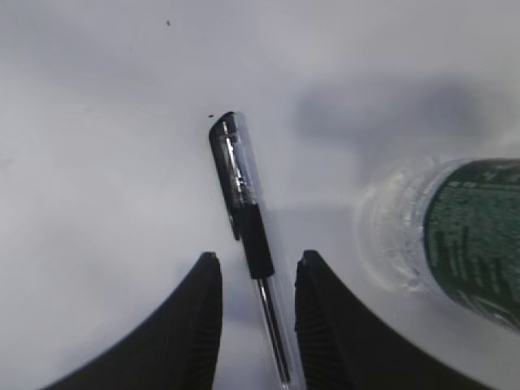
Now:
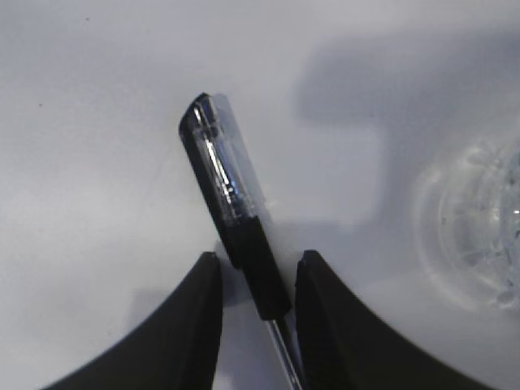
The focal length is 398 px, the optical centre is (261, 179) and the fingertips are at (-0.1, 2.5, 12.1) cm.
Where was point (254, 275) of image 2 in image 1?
[251, 246]
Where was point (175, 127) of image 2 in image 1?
[199, 134]
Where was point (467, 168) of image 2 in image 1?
[392, 188]
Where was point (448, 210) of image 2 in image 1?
[378, 217]
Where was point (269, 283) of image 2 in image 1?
[260, 253]
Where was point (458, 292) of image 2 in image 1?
[382, 277]
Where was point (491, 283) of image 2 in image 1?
[405, 272]
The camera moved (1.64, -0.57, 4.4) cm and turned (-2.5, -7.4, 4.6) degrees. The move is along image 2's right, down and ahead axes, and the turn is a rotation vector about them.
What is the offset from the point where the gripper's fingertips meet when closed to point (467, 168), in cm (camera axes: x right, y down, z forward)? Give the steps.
In image 1: (392, 188)
Lens distortion: small
Corrected for the turn = (392, 188) rotated by (2.5, 7.4, -4.6) degrees = (452, 157)
Shift in x = 452 - 467 = -15 px
Pixels from centre = 452 - 261 = 191 px
Depth = (focal length * move right - pixels from centre * move ahead) / shift = (398 * 1.64 - 191 * 4.4) / (-15) = (652.72 - 840.4) / (-15) = -187.68 / (-15) = 12.5 cm
Right of the camera = (x - centre x) * depth / focal length = (467 - 261) * 12.5 / 398 = 6.5 cm
Down from the camera = (y - centre y) * depth / focal length = (168 - 179) * 12.5 / 398 = -0.3 cm
From the fingertips = (right, down, depth) - fingertips = (6.5, -0.3, 12.5) - (-0.1, 2.5, 12.1) = (6.6, -2.8, 0.4) cm
Would the fingertips close on that exact spot? no
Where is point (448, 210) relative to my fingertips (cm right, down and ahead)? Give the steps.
In image 1: (378, 217)
Lens distortion: small
Corrected for the turn = (378, 217) rotated by (2.5, 7.4, -4.6) degrees = (438, 189)
Shift in y = 189 - 210 = -21 px
Pixels from centre = 189 - 179 = 10 px
Depth = (focal length * move down - pixels from centre * move ahead) / shift = (398 * (-0.57) - 10 * 4.4) / (-21) = (-226.86 - 44) / (-21) = -270.86 / (-21) = 12.9 cm
Right of the camera = (x - centre x) * depth / focal length = (448 - 261) * 12.9 / 398 = 6.1 cm
Down from the camera = (y - centre y) * depth / focal length = (210 - 179) * 12.9 / 398 = 1.0 cm
From the fingertips = (right, down, depth) - fingertips = (6.1, 1.0, 12.9) - (-0.1, 2.5, 12.1) = (6.2, -1.5, 0.8) cm
Would the fingertips close on that exact spot? no
